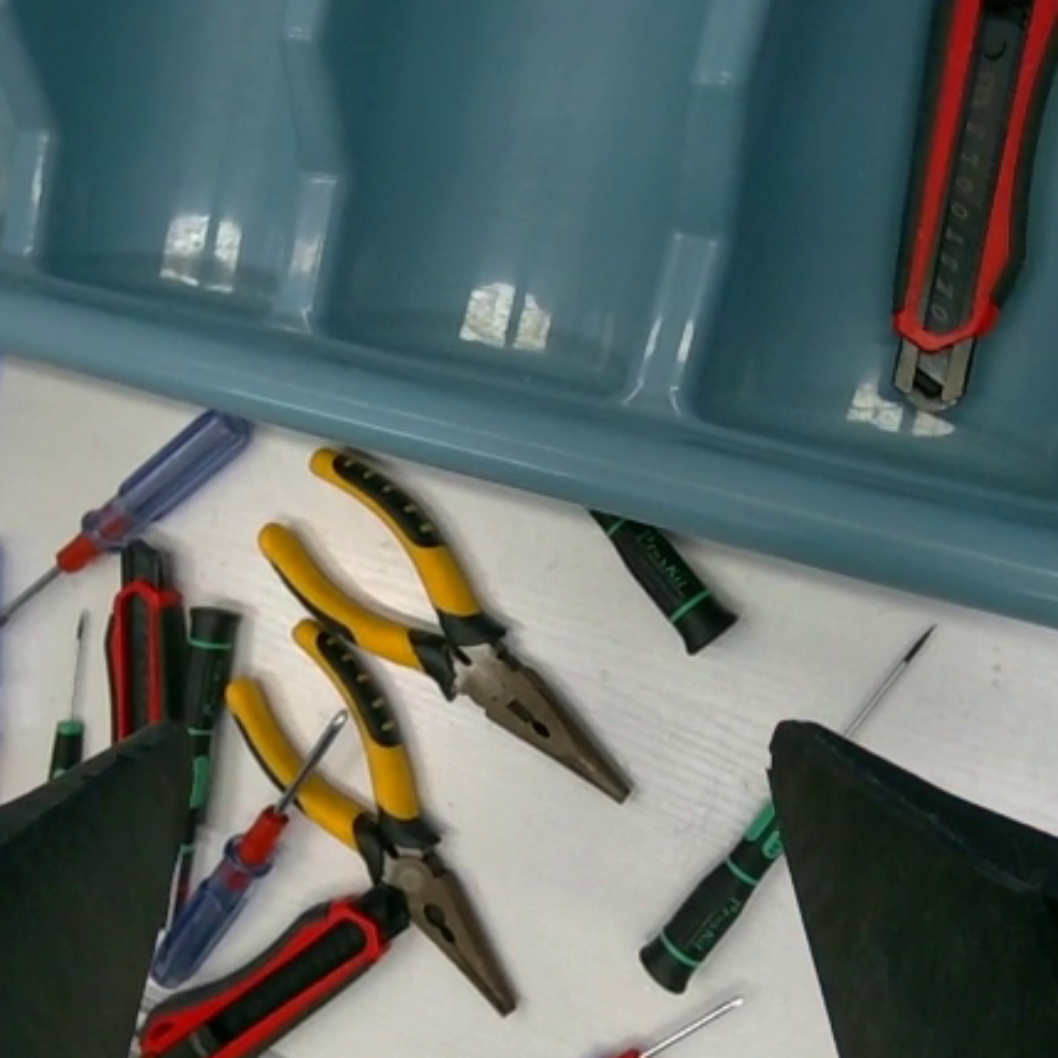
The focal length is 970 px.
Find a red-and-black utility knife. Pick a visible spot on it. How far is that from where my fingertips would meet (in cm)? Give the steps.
Where the fingertips would meet: pixel (475, 746), depth ≈ 14.9 cm
Red-and-black utility knife: pixel (995, 43), depth ≈ 25.8 cm
Ahead = object depth - fingertip depth = 25.8 - 14.9 = 10.9 cm
Right of the fingertips ≈ 13.8 cm
Down from the fingertips ≈ -17.1 cm
Distance = √(ahead² + right² + down²) = √(10.9² + 13.8² + (-17.1)²) = 24.5 cm
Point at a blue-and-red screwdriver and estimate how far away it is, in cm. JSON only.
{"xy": [198, 452], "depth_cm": 37.2}
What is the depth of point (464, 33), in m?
0.318
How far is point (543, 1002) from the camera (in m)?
0.353
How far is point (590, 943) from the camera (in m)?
0.344
